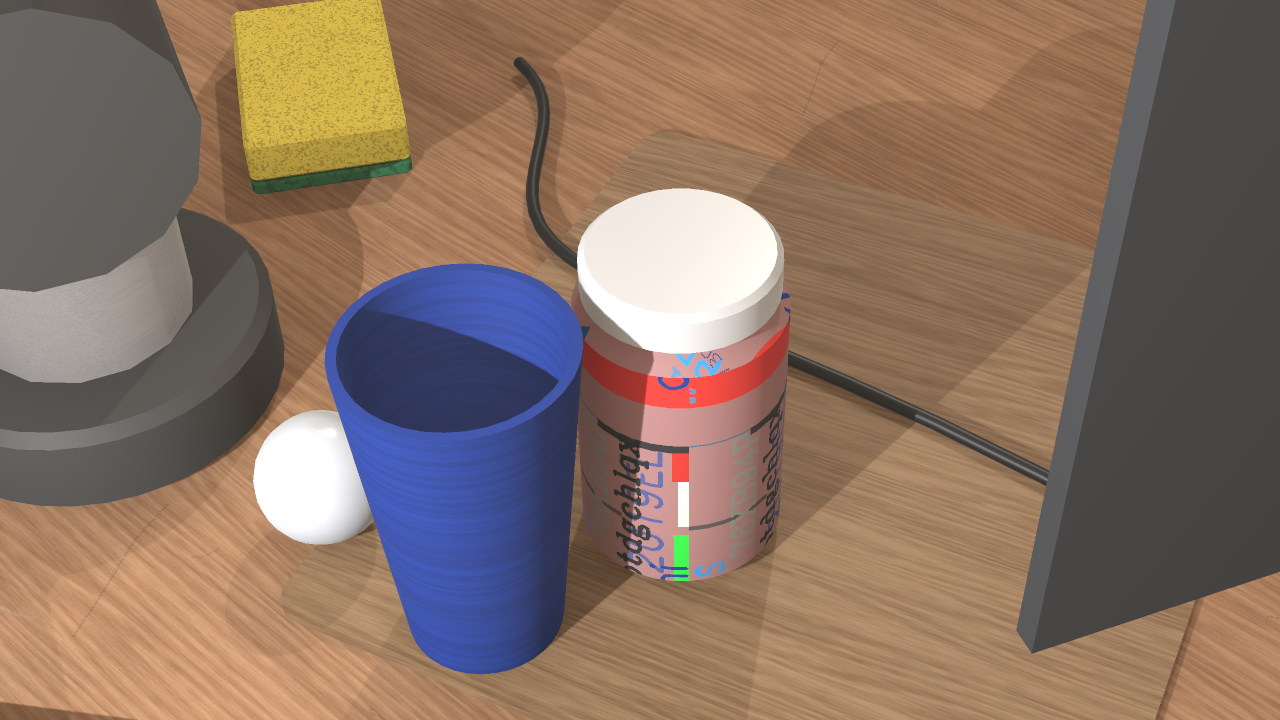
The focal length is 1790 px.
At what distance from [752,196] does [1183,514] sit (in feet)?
0.979

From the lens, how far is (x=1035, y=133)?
2.408ft

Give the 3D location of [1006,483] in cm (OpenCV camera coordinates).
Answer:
(12.1, 4.1, 59.2)

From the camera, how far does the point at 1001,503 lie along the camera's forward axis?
58.6cm

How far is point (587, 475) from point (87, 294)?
16.9 centimetres

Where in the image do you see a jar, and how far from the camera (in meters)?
(682, 382), 0.497 meters

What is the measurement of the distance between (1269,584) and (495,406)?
0.818 feet

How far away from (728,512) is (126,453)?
198 mm

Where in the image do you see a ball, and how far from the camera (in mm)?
(311, 480), 549 mm

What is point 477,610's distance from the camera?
513mm

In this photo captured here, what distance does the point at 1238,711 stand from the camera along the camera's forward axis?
528 millimetres

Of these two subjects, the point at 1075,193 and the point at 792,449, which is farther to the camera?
the point at 1075,193

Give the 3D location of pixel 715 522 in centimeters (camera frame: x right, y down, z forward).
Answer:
(2.3, 4.9, 54.0)

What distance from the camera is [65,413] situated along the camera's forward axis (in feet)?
1.894

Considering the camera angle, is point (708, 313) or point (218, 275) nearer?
point (708, 313)

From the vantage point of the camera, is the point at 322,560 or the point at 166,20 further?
the point at 166,20

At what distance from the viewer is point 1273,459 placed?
0.436m

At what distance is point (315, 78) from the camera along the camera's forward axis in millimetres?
727

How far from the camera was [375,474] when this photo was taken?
0.478 meters
